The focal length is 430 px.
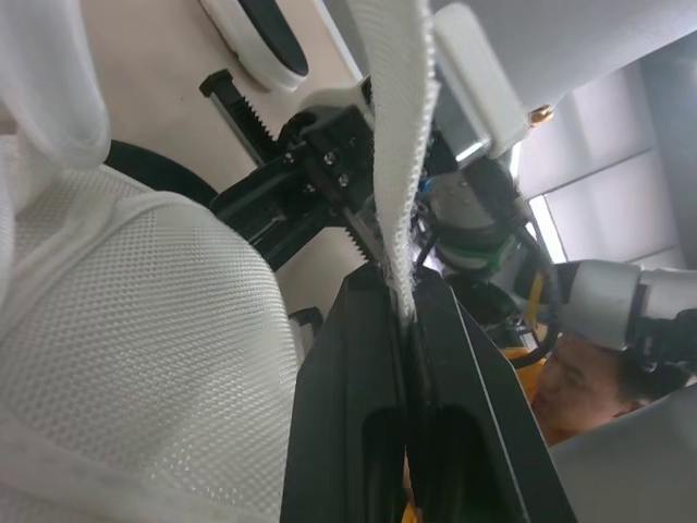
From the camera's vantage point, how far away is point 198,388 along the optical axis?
0.332 ft

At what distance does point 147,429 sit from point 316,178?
103 mm

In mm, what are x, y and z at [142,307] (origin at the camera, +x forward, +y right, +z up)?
(100, -49, -12)

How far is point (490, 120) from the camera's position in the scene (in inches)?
5.00

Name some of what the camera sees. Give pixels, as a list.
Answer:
- white strap [399, 131]

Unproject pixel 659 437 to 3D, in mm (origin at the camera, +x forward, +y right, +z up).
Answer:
(240, 173, -102)

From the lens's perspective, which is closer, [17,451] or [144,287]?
[17,451]

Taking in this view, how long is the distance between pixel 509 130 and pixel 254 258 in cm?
9.3

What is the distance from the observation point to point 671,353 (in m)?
0.308

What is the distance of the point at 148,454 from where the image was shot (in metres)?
0.086

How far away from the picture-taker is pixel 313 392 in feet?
0.197

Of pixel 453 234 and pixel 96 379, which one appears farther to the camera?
pixel 453 234

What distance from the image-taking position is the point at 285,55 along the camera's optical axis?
0.341m

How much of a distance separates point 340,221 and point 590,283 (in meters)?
0.240

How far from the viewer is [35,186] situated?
0.315 feet

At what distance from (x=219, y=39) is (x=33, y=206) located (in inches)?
10.73

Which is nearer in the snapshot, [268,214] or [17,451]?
[17,451]

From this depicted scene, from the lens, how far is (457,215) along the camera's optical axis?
0.277 m
